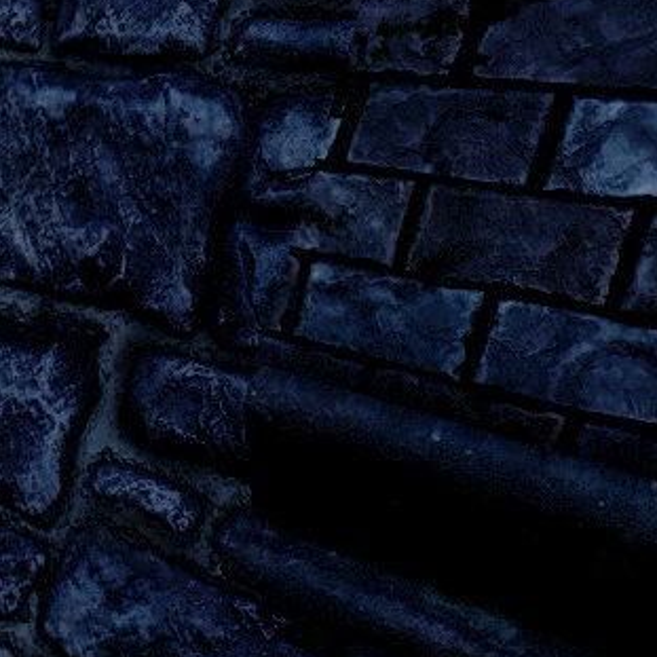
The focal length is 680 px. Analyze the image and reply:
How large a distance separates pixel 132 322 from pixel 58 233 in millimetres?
474

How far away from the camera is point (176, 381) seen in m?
2.13

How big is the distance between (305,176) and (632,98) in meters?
0.93

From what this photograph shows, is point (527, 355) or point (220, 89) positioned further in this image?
point (220, 89)

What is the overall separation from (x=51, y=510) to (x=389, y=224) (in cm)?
155

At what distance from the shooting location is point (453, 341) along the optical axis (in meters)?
1.41

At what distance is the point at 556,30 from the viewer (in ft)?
4.77

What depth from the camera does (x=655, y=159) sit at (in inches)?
53.6

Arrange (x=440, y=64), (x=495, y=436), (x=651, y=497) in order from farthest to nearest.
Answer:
1. (x=440, y=64)
2. (x=495, y=436)
3. (x=651, y=497)

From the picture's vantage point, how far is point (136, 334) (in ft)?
7.22

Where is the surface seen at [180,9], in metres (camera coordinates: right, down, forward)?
(-0.51, -1.03, 2.33)

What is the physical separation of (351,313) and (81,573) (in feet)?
4.58

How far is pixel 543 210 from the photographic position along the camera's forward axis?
140cm

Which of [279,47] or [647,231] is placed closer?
[647,231]

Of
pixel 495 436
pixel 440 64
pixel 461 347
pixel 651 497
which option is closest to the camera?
pixel 651 497

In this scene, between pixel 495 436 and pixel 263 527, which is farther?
pixel 263 527

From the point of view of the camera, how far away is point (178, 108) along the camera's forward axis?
7.48 ft

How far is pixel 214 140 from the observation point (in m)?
2.22

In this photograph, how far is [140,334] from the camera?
2.20 m

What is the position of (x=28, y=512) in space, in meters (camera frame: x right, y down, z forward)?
(-1.09, 0.66, 2.23)

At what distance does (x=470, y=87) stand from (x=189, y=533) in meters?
1.42

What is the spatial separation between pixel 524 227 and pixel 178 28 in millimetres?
1487

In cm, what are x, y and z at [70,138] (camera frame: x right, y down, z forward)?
(-93, -67, 241)
